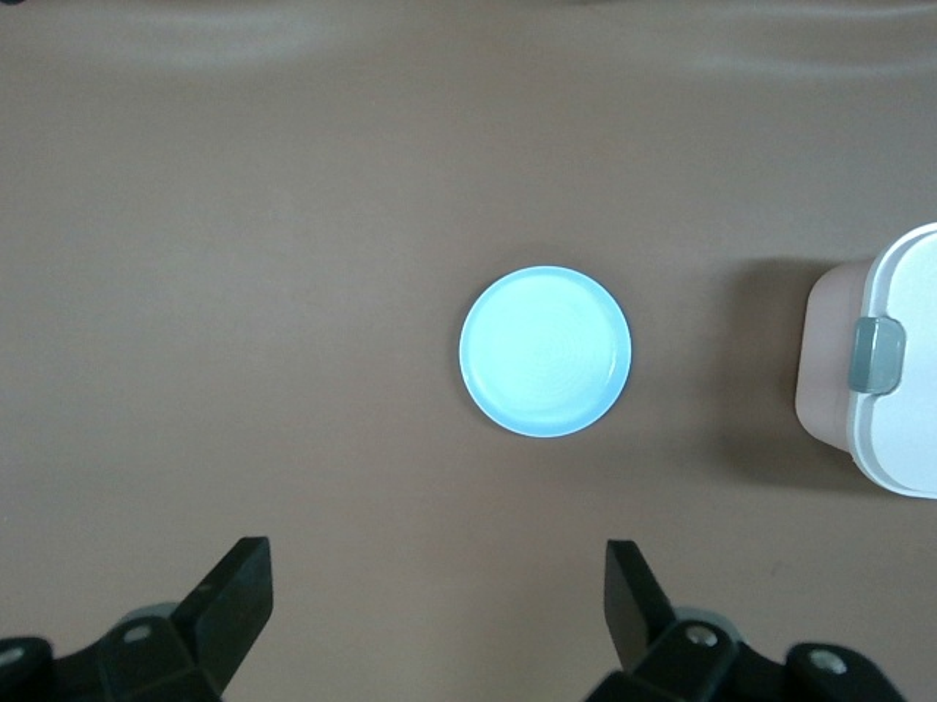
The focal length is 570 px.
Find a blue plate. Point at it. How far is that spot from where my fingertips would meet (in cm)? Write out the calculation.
Where the fingertips would meet: pixel (437, 571), depth ≈ 16.4 cm
Blue plate: pixel (545, 351), depth ≈ 62.9 cm
Forward = object depth - fingertip depth = 62.9 - 16.4 = 46.5 cm
Right of the fingertips ≈ 9.0 cm
Down from the fingertips ≈ -6.8 cm
Straight-line distance = √(forward² + right² + down²) = √(46.5² + 9.0² + (-6.8)²) = 47.8 cm
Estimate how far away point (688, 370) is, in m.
0.637
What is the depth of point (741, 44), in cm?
61.8
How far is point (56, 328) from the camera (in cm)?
63.1
